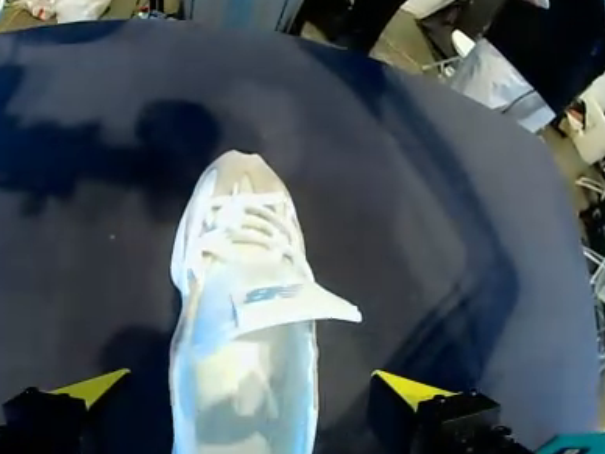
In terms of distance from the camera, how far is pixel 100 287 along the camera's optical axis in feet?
0.777

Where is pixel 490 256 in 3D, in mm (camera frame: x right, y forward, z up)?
(268, 411, -36)

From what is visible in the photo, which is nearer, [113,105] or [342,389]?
[342,389]

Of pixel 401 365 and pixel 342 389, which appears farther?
pixel 401 365

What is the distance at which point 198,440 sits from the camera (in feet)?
0.498

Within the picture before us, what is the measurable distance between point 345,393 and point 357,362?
1.25 inches

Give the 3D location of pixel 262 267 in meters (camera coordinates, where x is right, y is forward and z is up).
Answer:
(-0.020, 0.169, -0.021)

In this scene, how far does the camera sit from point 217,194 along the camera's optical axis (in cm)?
23.1

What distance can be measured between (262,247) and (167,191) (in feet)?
0.483

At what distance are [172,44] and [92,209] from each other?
10.52 inches

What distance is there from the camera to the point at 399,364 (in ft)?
0.987

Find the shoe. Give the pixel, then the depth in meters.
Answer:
(245, 259), 0.178 meters

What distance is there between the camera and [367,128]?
419 mm

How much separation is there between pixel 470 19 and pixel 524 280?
2655mm

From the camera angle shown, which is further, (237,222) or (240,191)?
(240,191)

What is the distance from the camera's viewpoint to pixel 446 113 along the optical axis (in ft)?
1.697

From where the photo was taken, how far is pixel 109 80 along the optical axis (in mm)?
324

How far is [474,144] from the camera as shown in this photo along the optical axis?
0.511 meters
